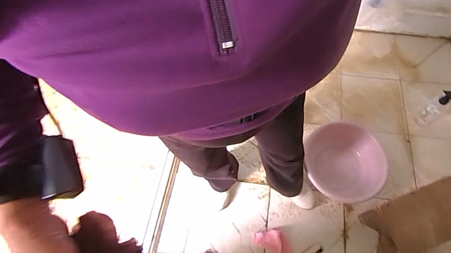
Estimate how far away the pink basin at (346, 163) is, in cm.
118.5
